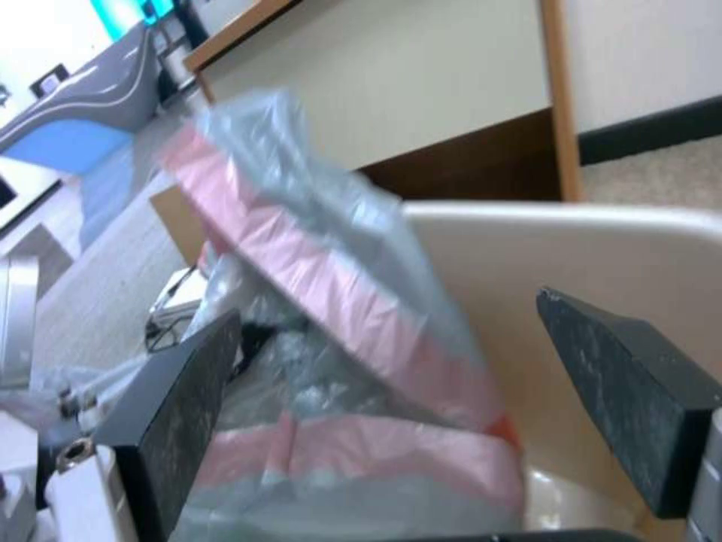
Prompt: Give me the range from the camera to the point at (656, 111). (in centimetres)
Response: The point at (656, 111) sits about 64.4 cm away.

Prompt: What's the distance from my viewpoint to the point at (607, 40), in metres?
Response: It's 0.610 m away.

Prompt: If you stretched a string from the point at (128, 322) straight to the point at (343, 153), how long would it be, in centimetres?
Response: About 124.5 cm, straight-line.

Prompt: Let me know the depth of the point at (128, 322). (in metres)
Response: Roughly 1.344 m from the viewpoint.

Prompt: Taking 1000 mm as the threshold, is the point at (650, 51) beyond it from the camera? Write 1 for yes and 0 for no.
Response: 0

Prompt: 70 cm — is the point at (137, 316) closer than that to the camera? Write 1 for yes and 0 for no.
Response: 0

